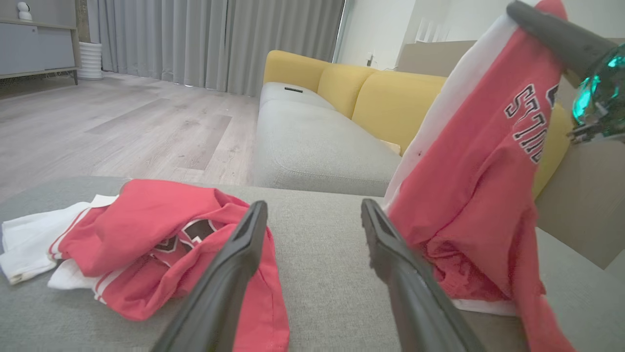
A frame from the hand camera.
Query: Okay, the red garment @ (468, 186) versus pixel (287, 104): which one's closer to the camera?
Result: The red garment @ (468, 186)
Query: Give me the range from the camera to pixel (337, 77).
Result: 82.2 inches
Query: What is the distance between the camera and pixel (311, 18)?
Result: 125.9 inches
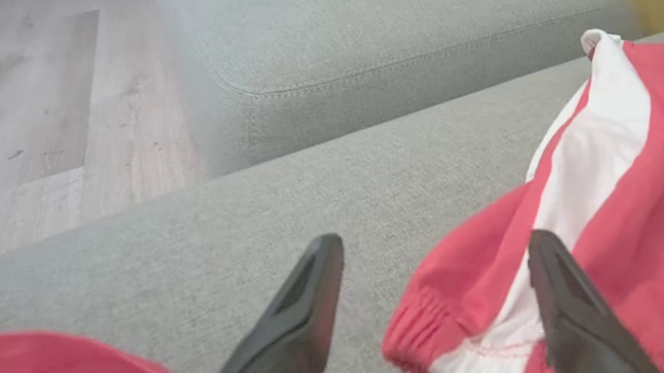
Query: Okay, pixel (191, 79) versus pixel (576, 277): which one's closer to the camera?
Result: Pixel (576, 277)
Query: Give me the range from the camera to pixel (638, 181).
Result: 5.7 inches
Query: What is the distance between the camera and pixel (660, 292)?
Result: 4.0 inches
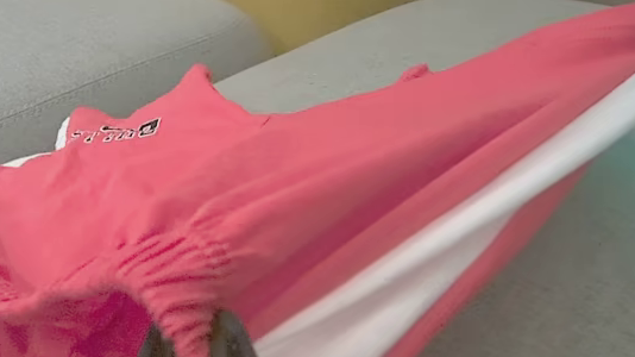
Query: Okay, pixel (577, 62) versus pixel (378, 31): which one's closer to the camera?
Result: Pixel (577, 62)
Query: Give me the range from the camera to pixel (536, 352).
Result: 8.4 inches
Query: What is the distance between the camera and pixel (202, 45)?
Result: 25.1 inches
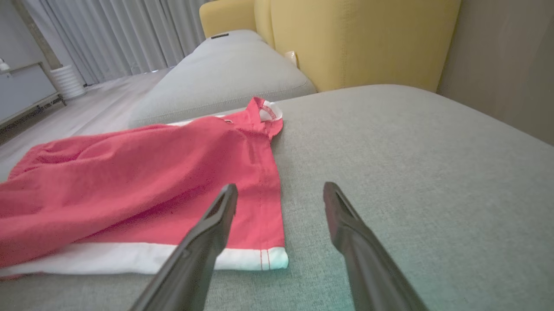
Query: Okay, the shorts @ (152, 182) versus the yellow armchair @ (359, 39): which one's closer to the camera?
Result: The shorts
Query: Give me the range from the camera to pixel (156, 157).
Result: 7.0 inches
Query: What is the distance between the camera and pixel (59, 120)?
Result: 75.7 inches
